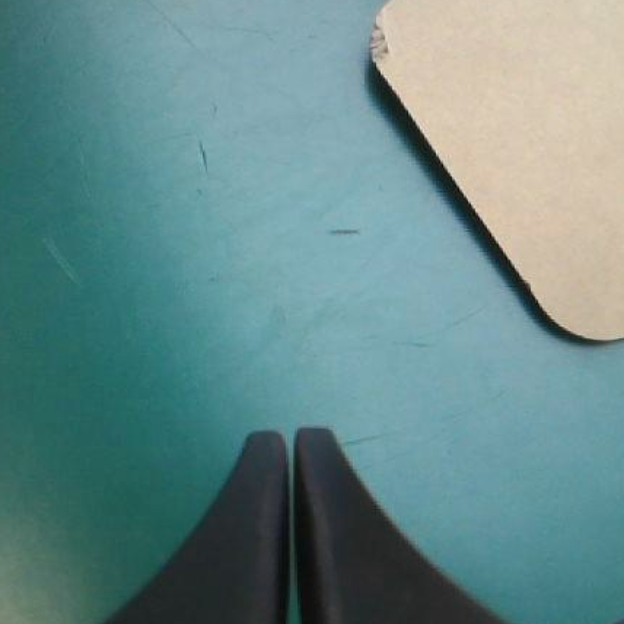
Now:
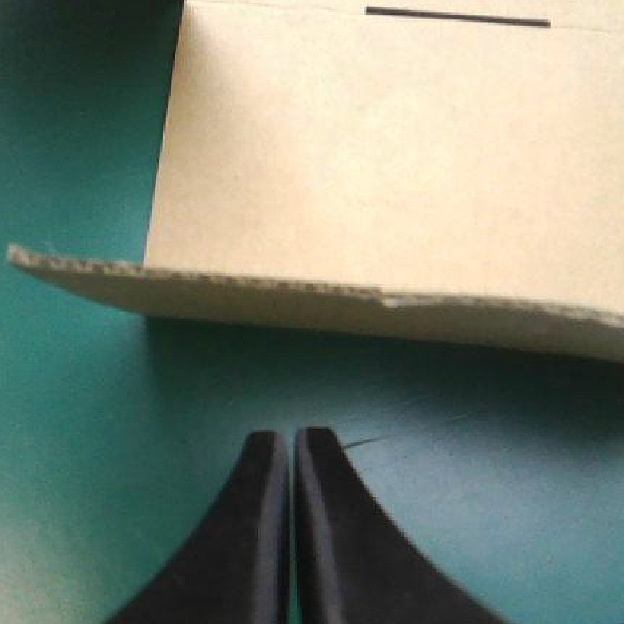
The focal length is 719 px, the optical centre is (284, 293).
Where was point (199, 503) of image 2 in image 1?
[197, 501]
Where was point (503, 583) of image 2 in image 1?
[502, 581]
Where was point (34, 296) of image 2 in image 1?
[33, 295]
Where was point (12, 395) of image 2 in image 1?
[11, 394]
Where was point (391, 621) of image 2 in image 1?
on the gripper
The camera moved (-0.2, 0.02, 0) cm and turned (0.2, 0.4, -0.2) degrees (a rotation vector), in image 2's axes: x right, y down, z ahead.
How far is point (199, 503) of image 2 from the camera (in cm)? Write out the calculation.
In image 1: (197, 501)
Lens distortion: small
Without the rotation = (197, 501) rotated by (-0.2, -0.4, 0.2) degrees = (191, 504)
Shift in x = 191 - 199 = -8 px, too small to triangulate
Depth: about 19.9 cm
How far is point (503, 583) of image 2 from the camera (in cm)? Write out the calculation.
In image 1: (502, 581)
Lens distortion: small
Without the rotation = (502, 581) rotated by (-0.2, -0.4, 0.2) degrees = (496, 584)
Shift in x = 496 - 503 = -7 px, too small to triangulate
Depth: about 19.2 cm
